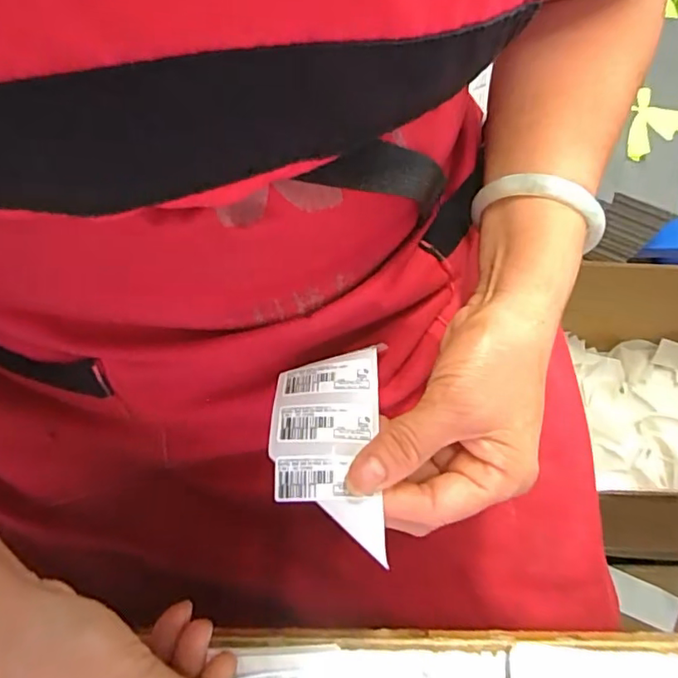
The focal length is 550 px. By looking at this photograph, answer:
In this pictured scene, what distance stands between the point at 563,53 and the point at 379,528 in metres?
0.261

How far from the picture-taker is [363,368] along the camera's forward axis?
279 mm

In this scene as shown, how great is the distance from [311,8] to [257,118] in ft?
0.132

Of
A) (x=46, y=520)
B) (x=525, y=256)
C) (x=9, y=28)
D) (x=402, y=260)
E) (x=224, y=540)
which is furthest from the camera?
(x=224, y=540)

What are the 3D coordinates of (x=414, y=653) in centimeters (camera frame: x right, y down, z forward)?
(3.8, 15.8, 29.0)

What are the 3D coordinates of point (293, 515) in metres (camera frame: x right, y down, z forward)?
(-0.035, 0.133, 0.428)

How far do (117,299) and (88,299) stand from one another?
12 mm

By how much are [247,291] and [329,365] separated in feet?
0.185

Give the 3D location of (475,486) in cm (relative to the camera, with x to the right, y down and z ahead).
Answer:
(6.1, 6.5, 24.9)

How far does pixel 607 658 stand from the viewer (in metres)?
0.276

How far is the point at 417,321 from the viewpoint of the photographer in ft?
1.105

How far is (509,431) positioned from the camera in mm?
244

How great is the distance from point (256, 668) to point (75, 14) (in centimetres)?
27.7

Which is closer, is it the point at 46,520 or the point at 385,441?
the point at 385,441

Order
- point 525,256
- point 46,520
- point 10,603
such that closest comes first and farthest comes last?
1. point 10,603
2. point 525,256
3. point 46,520

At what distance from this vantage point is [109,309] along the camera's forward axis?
9.61 inches

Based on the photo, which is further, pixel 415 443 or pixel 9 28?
pixel 415 443

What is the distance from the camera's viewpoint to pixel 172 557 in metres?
0.387

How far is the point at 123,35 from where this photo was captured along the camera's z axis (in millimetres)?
151

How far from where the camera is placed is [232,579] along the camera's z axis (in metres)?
0.398

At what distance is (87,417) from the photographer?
334mm

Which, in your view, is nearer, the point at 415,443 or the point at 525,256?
the point at 415,443

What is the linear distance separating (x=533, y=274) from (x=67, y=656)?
0.249m
